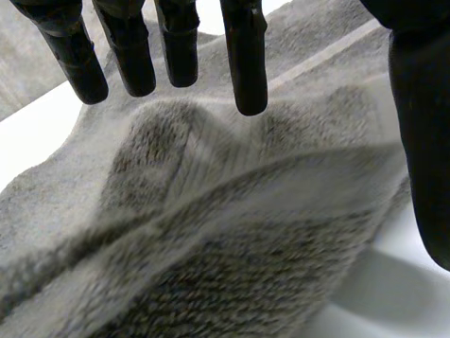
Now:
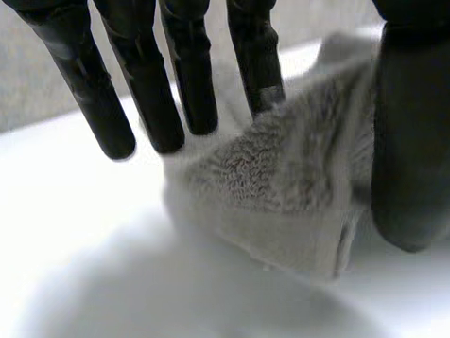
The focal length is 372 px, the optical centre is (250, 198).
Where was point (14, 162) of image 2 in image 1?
out of view
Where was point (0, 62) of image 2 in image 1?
out of view
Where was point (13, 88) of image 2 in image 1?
out of view
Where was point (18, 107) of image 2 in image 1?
out of view
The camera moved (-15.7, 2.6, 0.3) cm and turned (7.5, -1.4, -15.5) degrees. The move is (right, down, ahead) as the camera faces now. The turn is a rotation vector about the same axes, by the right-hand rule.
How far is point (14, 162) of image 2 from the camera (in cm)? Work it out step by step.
Same point in image 1: out of view, so can't triangulate
Estimated depth ≈ 45.2 cm
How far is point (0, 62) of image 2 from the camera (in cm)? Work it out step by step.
Same point in image 1: out of view, so can't triangulate
Estimated depth ≈ 52.0 cm
